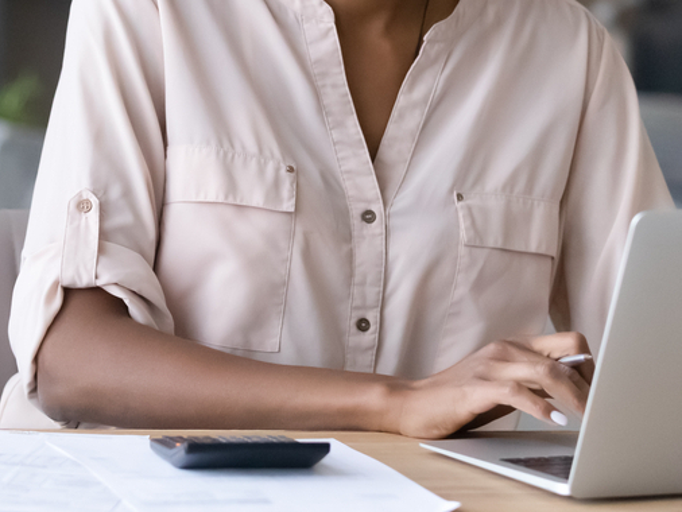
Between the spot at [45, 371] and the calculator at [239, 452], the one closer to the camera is the calculator at [239, 452].
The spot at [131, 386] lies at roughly 5.2 feet from the camera.
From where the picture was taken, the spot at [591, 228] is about 5.9 feet away.
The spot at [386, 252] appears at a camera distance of 5.7 feet.
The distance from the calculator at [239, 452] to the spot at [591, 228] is 2.2 feet.
